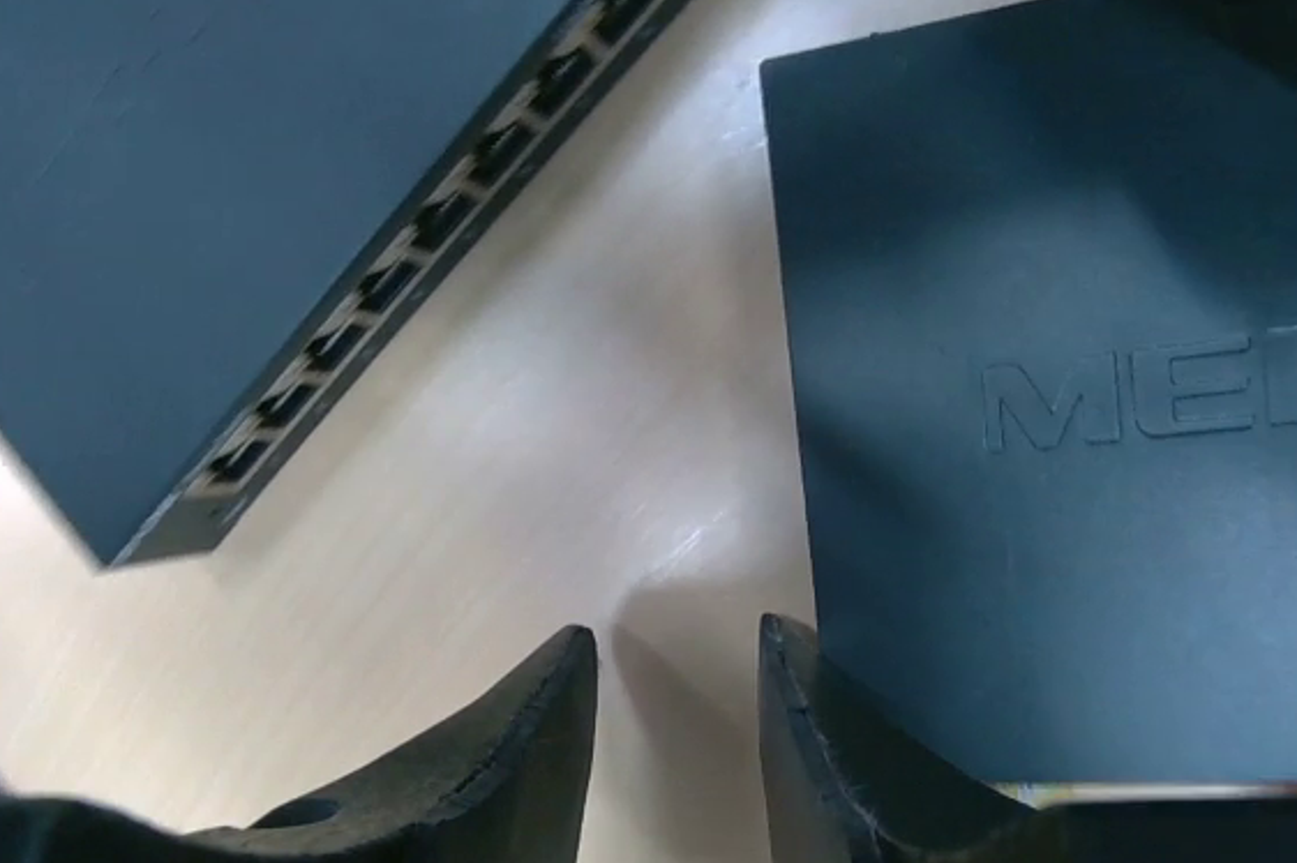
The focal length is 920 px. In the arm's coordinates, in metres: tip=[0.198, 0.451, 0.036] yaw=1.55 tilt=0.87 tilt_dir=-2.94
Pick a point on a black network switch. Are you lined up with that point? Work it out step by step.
Black network switch: pixel (238, 164)
Spot straight below the gripper: (690, 638)
Error right in the image ≈ -0.063 m
Error up in the image ≈ 0.077 m
Image right, in the arm's axes = (cos(yaw), sin(yaw)) = (cos(1.55), sin(1.55)) = (0.021, 1.000)
Image up, in the arm's axes = (-sin(yaw), cos(yaw)) = (-1.000, 0.021)
Move = error right * image right + error up * image up = -0.063 * (0.021, 1.000) + 0.077 * (-1.000, 0.021) = (-0.078, -0.061) m
New position = tip + move = (0.198, 0.451) + (-0.078, -0.061) = (0.120, 0.390) m
Distance to move = sqrt((-0.078)^2 + (-0.061)^2) = 0.099 m
Lined up (within 0.02 m)? 0.099 >= 0.02, so no
